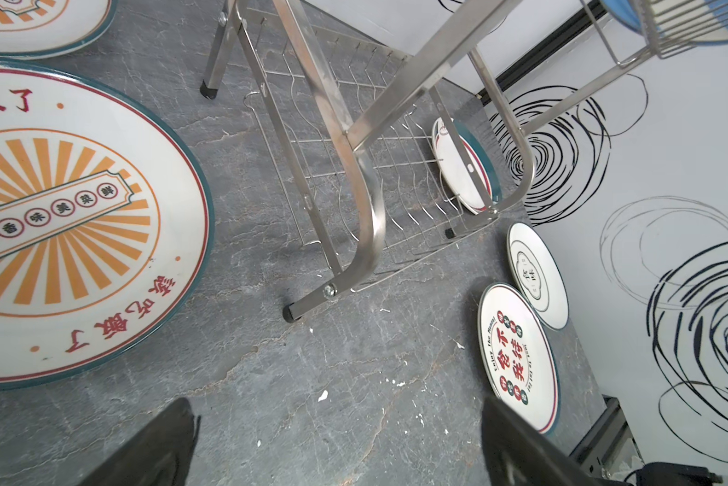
Compute the x-y correction (tool frame, no approach) needed to point the gripper at the cream plate at (x=58, y=212). (in centimeters) A rough figure will do. Number only. Count right and up as positive. (-19, +1)
how much sideways and how much vertical for the gripper to target the flower-painted whitish plate at (x=27, y=6)
(in centimeters) A rough figure will do. Number only. Use signs: + is right and up. (-24, +13)
how far in front of the tool tip is the cream plate at (x=58, y=212), along the approach
(in centimeters) A rough figure will do. Number only. 13
